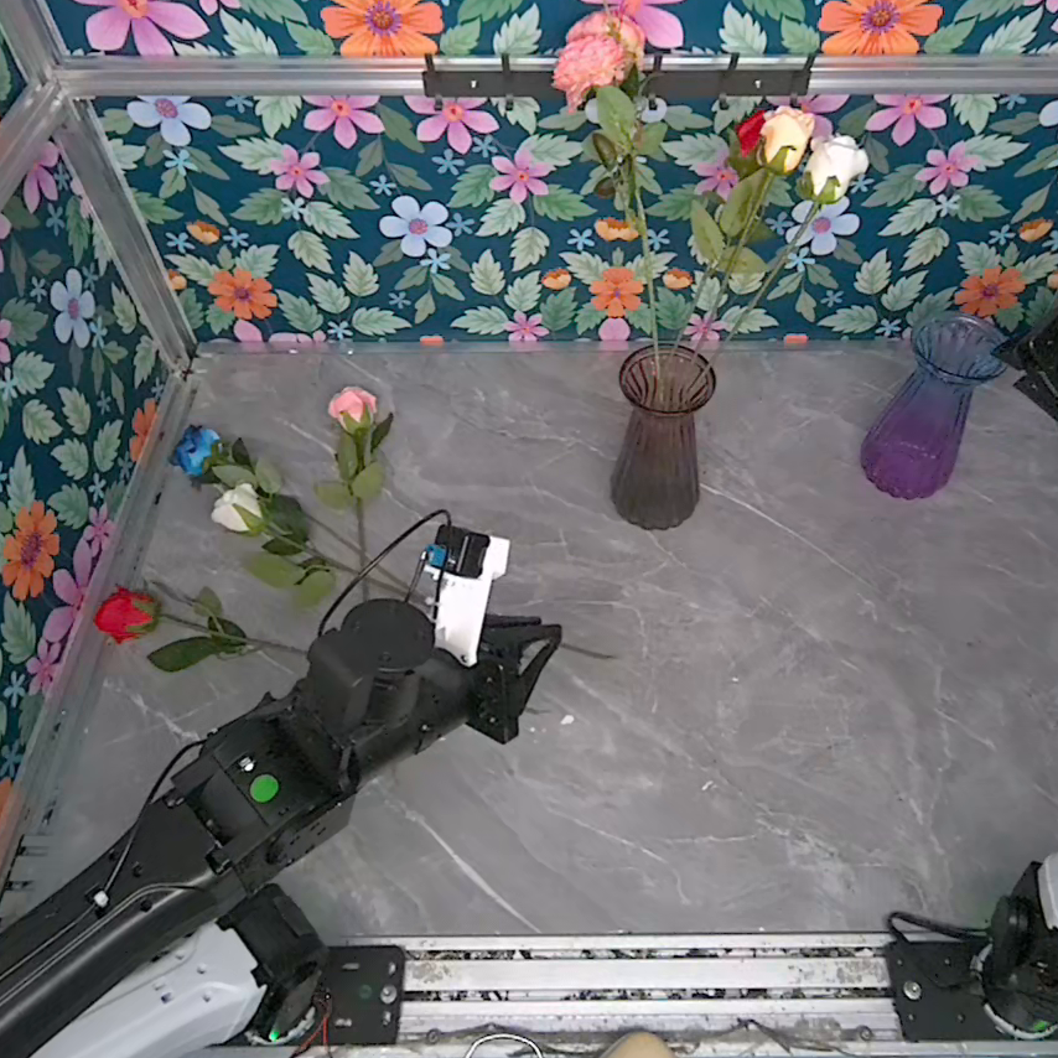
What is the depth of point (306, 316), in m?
1.219
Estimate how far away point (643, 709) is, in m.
0.911
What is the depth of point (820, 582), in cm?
100.0
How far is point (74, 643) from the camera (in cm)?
100.8
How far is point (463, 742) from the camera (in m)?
0.893
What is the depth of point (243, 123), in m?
1.000
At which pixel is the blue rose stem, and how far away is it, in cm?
(198, 452), 105.9 cm
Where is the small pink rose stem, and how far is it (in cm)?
(358, 482), 106.6 cm
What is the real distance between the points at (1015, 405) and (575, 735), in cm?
71.6
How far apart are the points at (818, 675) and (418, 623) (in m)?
0.532
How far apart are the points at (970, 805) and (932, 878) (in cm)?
8.4
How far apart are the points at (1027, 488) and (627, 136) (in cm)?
64.6
